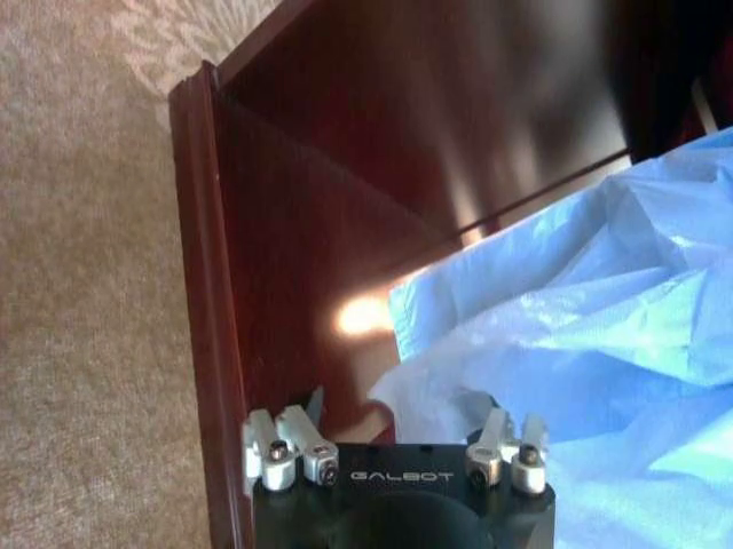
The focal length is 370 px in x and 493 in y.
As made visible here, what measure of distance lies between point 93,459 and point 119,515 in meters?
0.045

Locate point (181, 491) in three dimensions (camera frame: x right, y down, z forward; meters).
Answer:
(-0.198, 0.166, 0.384)

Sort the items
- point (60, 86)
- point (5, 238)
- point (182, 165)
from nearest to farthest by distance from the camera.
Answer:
point (5, 238)
point (60, 86)
point (182, 165)

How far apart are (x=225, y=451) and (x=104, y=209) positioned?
227 millimetres

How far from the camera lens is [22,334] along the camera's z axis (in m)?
0.304

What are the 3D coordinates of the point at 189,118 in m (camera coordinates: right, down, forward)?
(-0.226, -0.149, 0.460)

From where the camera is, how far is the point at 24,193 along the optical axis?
328 mm

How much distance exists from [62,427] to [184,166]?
24.7cm

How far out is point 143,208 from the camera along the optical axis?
422mm

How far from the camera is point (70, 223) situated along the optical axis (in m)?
0.354

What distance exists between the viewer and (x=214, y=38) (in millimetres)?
579

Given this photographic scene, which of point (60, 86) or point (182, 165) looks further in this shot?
point (182, 165)

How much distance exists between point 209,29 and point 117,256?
1.089 ft

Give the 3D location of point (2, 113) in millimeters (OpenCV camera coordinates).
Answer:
(-326, -109, 330)

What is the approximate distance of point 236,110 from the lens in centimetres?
46.8

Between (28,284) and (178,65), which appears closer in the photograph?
(28,284)

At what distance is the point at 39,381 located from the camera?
12.04 inches

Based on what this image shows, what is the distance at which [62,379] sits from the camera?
319mm

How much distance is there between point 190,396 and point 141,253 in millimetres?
130

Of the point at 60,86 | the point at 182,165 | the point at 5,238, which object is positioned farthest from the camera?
the point at 182,165

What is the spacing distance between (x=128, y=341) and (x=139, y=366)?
22 mm

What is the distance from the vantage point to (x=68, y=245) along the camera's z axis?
34.8cm

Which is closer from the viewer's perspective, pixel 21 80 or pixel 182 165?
pixel 21 80
